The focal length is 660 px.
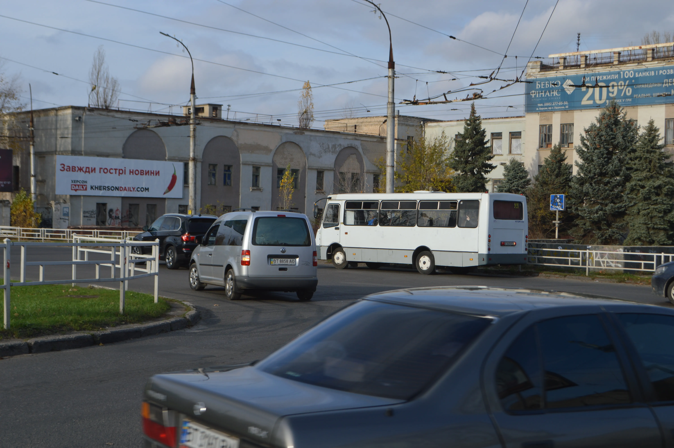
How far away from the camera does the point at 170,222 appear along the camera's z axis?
78.8 feet

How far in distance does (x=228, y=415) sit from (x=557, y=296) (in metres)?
1.91

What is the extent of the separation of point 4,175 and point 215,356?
46.9 metres

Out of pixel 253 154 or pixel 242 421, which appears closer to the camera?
pixel 242 421

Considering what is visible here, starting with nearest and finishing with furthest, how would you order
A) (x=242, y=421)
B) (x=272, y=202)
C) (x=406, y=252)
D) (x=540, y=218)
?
(x=242, y=421) → (x=406, y=252) → (x=540, y=218) → (x=272, y=202)

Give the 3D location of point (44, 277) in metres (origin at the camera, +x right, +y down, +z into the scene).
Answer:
(-7.05, 1.30, 15.99)

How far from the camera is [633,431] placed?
306cm

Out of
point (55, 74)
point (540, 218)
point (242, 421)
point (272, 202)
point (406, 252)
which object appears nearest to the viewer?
point (242, 421)

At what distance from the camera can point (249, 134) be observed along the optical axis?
189 ft

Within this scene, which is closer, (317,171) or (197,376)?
(197,376)

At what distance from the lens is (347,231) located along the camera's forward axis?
90.2 feet

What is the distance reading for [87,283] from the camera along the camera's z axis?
1102cm

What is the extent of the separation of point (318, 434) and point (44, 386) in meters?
5.19

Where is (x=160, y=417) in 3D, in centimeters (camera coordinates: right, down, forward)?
(-85, 93, 320)

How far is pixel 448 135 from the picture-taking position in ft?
224

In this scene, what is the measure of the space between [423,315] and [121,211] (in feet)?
170

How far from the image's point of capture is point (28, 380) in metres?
7.03

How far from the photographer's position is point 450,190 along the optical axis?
57000mm

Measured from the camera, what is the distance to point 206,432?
2879mm

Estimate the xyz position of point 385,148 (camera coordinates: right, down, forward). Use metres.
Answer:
(4.92, -7.70, 67.38)

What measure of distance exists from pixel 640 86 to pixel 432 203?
35008mm

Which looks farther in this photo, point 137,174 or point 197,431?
point 137,174

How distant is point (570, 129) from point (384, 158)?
17.2m
